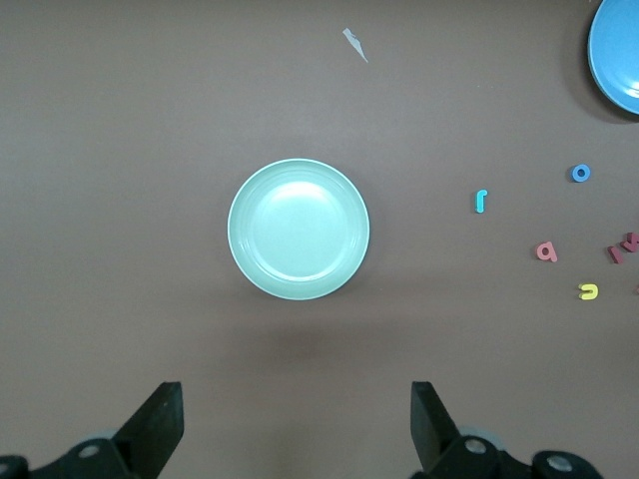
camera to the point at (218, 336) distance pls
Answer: 58.0 cm
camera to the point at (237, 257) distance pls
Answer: 54.0 cm
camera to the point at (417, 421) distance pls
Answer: 14.1 cm
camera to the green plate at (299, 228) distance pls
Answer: 55.6 cm
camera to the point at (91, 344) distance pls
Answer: 58.1 cm
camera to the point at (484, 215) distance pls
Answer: 56.1 cm
